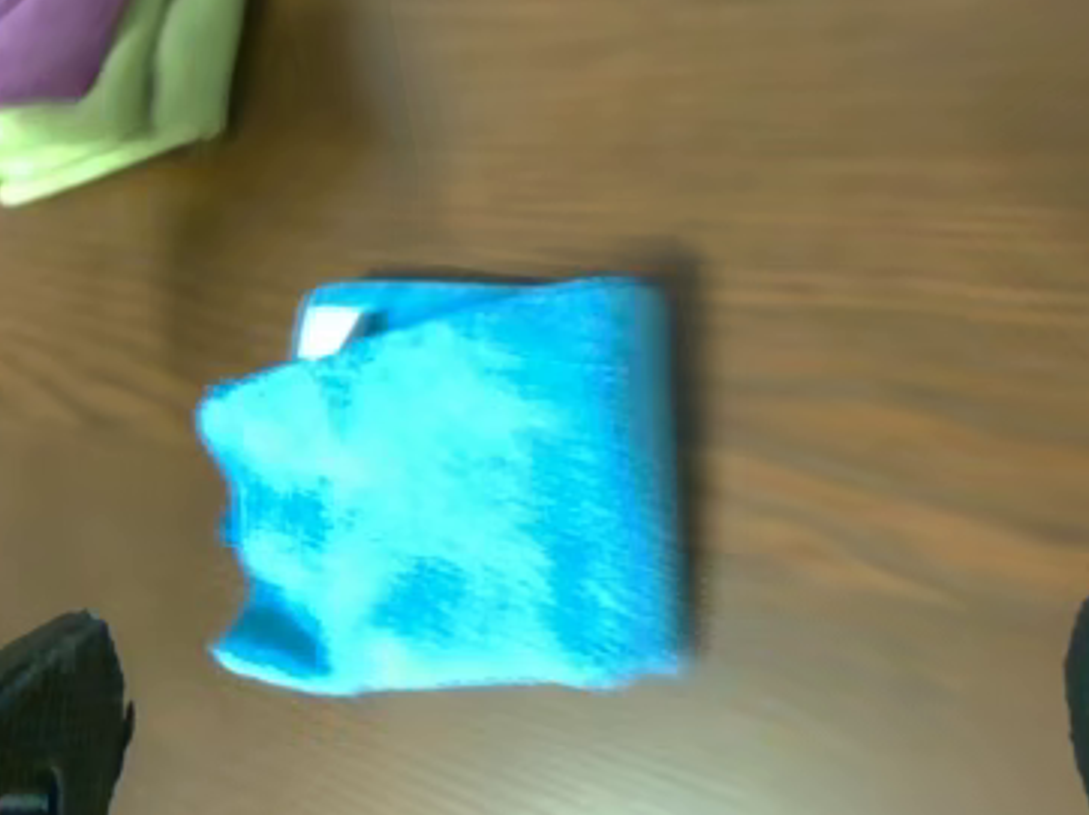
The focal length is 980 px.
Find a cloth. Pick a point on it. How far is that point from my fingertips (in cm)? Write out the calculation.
Where the fingertips would meet: at (569, 679), depth ≈ 9.5 cm
Cloth: at (443, 458), depth ≈ 29.4 cm
Forward = object depth - fingertip depth = 29.4 - 9.5 = 19.9 cm
Right of the fingertips ≈ -3.8 cm
Down from the fingertips ≈ 0.7 cm
Distance = √(forward² + right² + down²) = √(19.9² + (-3.8)² + 0.7²) = 20.3 cm
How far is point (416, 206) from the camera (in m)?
0.386
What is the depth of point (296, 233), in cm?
41.4
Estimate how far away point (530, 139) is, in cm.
36.9
